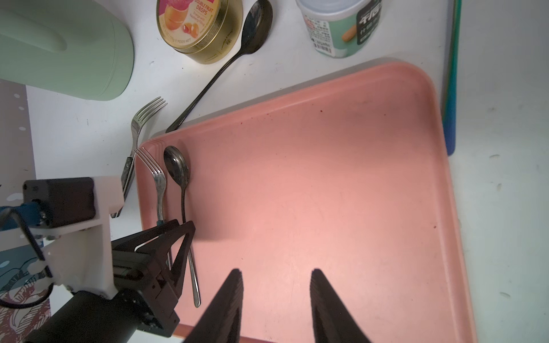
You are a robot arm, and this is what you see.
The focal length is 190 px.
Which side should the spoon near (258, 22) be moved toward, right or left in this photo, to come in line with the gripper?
right
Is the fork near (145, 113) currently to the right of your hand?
nope
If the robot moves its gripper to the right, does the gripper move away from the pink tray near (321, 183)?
nope
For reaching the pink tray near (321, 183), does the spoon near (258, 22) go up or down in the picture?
down
